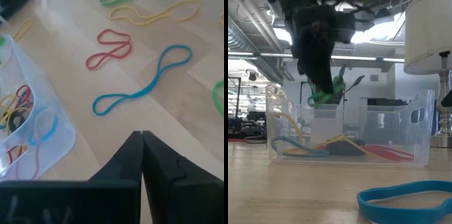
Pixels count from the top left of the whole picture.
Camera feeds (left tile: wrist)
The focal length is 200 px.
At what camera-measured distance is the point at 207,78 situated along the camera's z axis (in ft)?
0.70

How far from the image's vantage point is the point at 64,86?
0.32m

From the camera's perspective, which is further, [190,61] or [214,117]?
[190,61]

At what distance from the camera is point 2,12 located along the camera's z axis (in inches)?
21.79

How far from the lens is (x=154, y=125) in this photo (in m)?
0.21

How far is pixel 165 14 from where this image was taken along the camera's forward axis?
29.2 centimetres

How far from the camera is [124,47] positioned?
298 mm

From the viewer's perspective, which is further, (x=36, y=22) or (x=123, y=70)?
(x=36, y=22)

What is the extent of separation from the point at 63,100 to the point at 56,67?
0.08m

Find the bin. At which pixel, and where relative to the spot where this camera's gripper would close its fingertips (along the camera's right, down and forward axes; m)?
[56,134], offset (-0.088, 0.012, 0.163)

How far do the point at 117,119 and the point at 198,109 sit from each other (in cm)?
9.1

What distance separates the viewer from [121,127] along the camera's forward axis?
233mm

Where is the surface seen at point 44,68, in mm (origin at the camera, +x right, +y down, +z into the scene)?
(-119, -76, 363)

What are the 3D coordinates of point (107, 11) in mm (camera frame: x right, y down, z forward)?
(-7, -181, 364)

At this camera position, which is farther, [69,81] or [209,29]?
[69,81]

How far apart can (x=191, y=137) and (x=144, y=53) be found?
0.14 metres

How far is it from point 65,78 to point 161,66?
0.501 ft

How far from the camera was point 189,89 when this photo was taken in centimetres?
21.7
